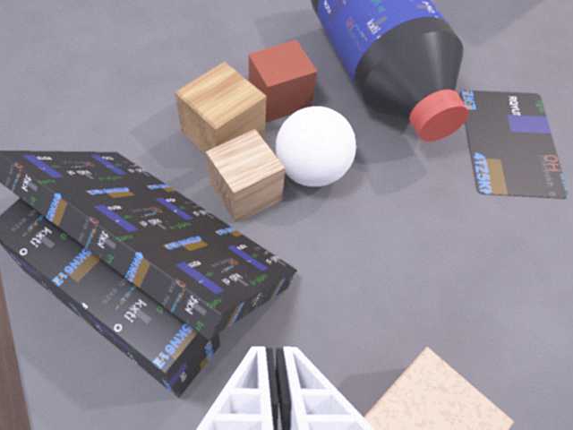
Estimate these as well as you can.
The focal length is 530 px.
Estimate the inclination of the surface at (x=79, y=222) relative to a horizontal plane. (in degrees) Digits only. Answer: 43
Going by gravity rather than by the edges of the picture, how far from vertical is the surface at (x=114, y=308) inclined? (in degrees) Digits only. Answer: 90
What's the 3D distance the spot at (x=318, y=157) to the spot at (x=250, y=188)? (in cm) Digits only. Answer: 4.2
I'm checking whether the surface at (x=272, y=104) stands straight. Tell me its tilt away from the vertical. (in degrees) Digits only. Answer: 0
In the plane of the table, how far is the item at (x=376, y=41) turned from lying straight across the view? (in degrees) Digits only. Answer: 71
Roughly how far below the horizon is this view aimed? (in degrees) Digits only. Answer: 59
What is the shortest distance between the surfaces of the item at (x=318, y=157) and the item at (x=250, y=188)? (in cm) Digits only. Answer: 0.4
